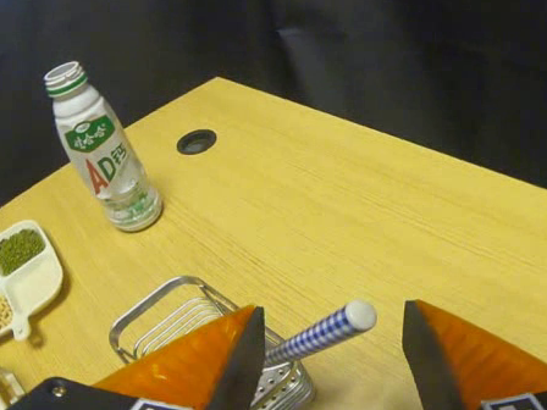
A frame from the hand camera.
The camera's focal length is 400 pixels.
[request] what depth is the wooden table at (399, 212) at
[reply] 37 cm
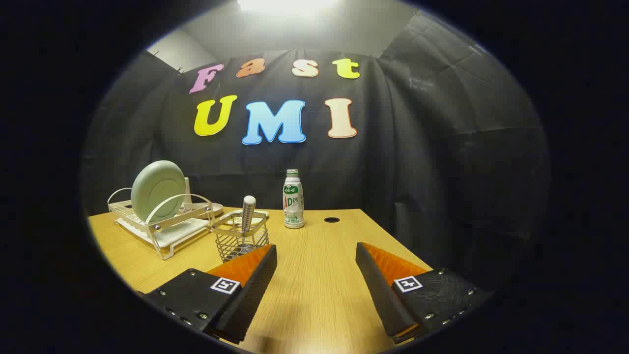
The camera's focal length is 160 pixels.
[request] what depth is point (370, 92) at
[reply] 86 cm
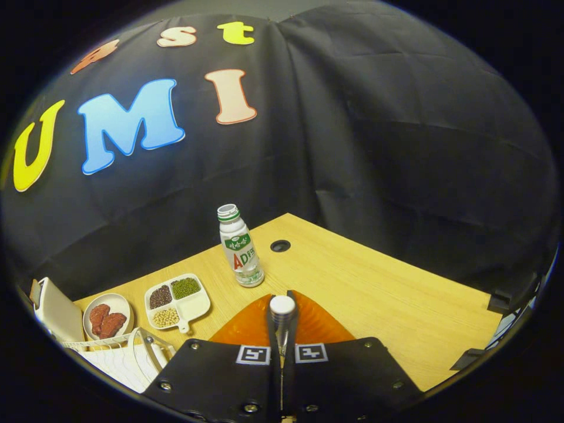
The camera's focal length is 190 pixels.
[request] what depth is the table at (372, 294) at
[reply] 31 cm
